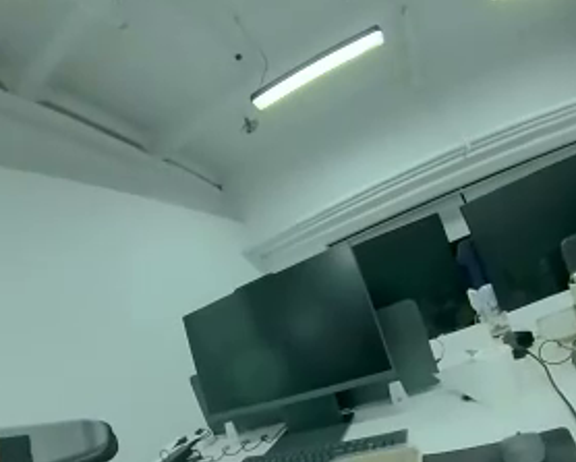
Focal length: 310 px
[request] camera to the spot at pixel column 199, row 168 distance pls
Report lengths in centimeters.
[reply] 386.9 centimeters
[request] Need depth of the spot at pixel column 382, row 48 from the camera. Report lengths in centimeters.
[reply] 294.0 centimeters
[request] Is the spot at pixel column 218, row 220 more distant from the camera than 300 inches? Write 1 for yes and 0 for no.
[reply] 0
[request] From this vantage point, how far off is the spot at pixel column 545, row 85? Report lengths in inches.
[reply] 107.5 inches
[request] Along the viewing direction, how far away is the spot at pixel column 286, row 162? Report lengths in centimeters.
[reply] 388.5 centimeters
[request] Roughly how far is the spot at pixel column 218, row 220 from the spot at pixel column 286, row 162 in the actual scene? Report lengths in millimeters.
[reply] 1072 millimeters
